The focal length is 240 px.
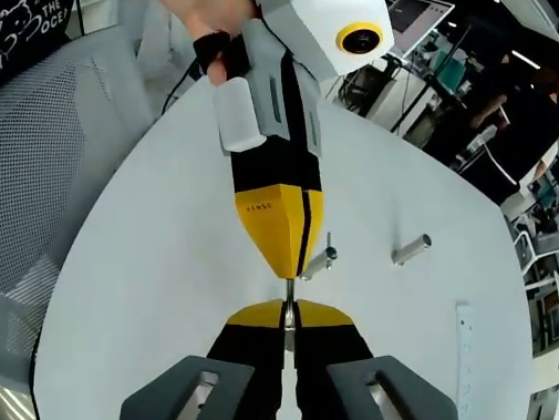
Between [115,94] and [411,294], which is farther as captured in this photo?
[411,294]

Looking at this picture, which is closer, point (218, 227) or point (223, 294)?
point (223, 294)

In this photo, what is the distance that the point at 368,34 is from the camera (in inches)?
3.69

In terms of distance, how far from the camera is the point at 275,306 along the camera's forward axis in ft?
0.351

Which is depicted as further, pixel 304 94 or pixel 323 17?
pixel 304 94

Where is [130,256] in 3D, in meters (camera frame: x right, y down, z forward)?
(-0.151, 0.049, 0.201)

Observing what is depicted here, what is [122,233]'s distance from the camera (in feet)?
0.686

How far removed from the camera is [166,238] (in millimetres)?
227

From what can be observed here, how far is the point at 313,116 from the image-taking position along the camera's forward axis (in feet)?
0.466

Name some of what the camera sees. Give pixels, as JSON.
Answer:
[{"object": "thin cotter pin", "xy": [289, 292]}]

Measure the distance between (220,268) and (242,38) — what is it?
20.6 centimetres

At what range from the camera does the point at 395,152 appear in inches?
19.61

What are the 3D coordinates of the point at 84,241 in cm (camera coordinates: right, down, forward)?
(-20.8, 3.7, 18.6)

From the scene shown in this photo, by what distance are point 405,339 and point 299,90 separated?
318 mm

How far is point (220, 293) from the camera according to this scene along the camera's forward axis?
0.218 metres

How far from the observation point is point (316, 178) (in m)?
0.135

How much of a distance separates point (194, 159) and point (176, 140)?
46 millimetres

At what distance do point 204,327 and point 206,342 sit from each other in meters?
0.015
